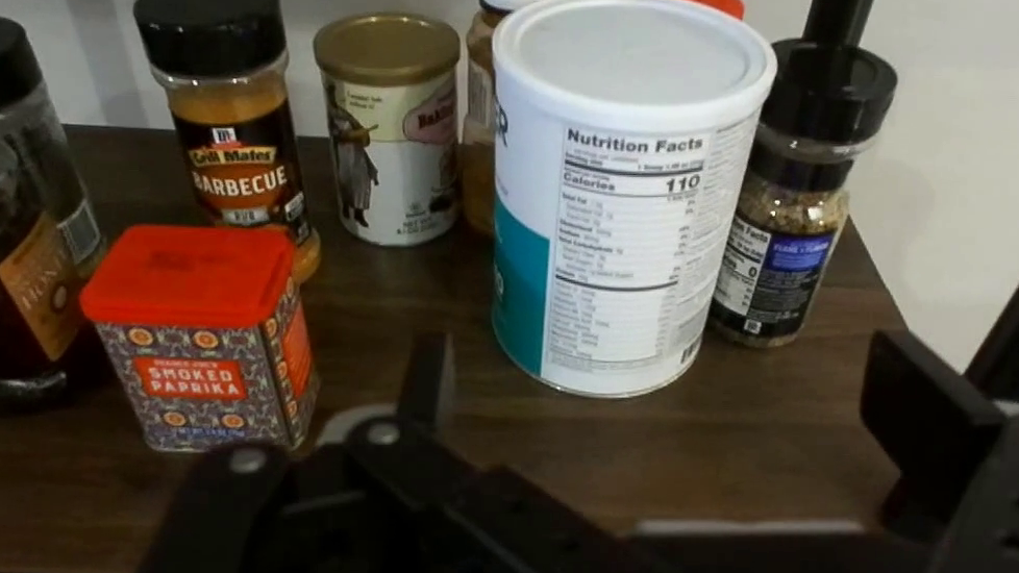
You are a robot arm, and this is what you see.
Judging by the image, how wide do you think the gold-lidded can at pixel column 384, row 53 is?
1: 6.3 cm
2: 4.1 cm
1
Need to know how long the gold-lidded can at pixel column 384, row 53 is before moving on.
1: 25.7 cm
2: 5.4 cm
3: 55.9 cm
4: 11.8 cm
4
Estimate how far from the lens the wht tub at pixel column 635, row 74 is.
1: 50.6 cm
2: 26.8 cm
2
